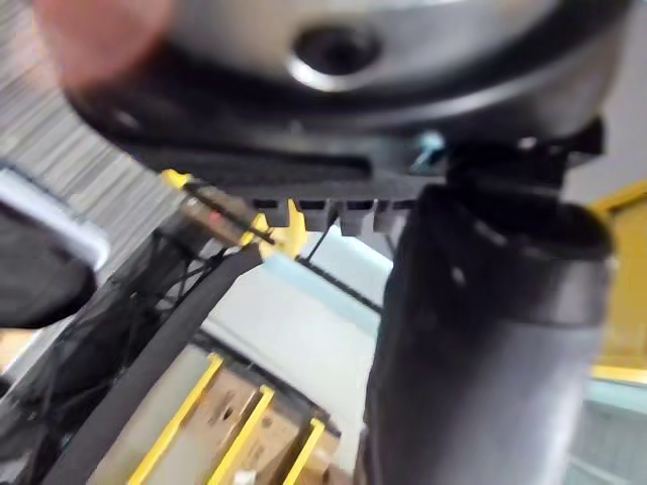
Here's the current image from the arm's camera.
the depth at the thumbs at (x=475, y=334)? In mm, please. A rough figure will do. Answer in JSON.
Answer: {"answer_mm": 51}
the depth at the point at (x=547, y=229)? In mm, please. A rough figure will do. Answer in JSON.
Answer: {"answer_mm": 46}
the depth at the point at (x=29, y=290)? In mm, please. A rough figure will do. Answer in JSON.
Answer: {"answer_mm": 393}
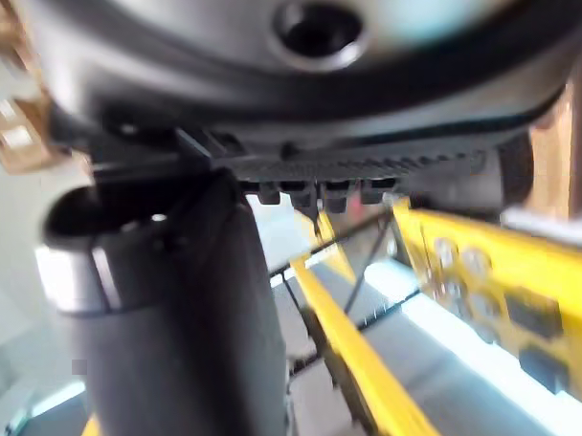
the depth at the thumbs at (x=172, y=327)? In mm, please. A rough figure will do. Answer in JSON.
Answer: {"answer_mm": 49}
the depth at the point at (x=280, y=160)? In mm, please. A rough figure will do. Answer in JSON.
Answer: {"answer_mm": 64}
the depth at the point at (x=100, y=325)? In mm, please. A rough figure will do. Answer in JSON.
Answer: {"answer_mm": 46}
